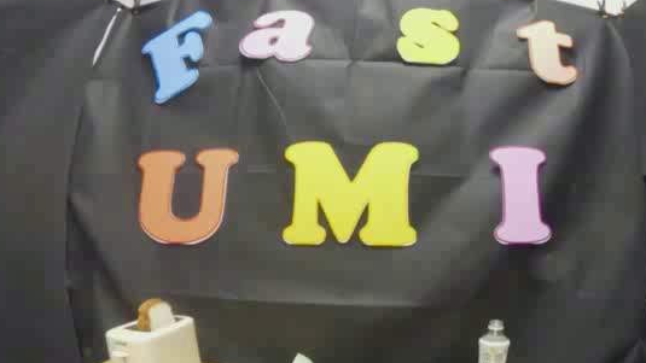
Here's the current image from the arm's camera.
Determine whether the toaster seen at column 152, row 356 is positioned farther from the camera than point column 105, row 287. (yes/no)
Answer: No.
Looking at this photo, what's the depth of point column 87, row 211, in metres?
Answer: 1.054 metres.
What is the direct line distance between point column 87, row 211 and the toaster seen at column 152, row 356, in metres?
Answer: 0.650 metres.
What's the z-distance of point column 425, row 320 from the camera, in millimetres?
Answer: 921 millimetres.
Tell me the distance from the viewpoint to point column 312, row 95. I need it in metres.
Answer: 1.088 metres.
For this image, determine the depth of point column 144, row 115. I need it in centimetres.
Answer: 112.4 centimetres.
